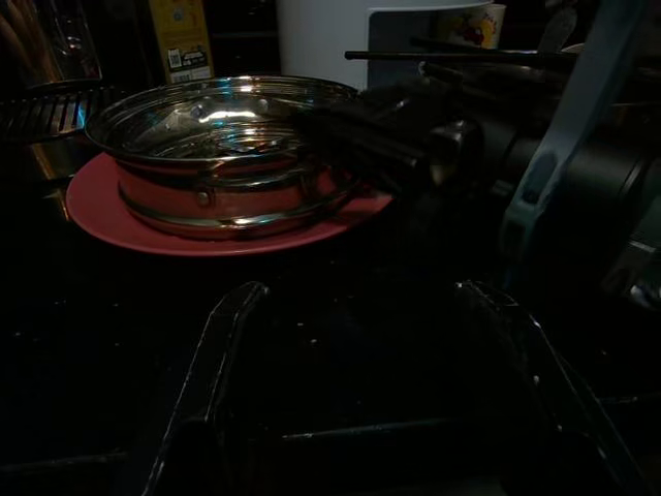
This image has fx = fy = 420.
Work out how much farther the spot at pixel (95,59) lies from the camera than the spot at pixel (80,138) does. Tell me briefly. Around 64 millimetres, I think.
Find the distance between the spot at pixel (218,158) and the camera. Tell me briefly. About 196 millimetres from the camera.
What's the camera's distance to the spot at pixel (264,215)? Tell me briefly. Somewhere near 216 millimetres.
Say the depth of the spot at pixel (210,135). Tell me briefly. I'd say 294 millimetres.
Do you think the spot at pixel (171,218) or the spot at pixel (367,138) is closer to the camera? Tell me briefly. It's the spot at pixel (367,138).
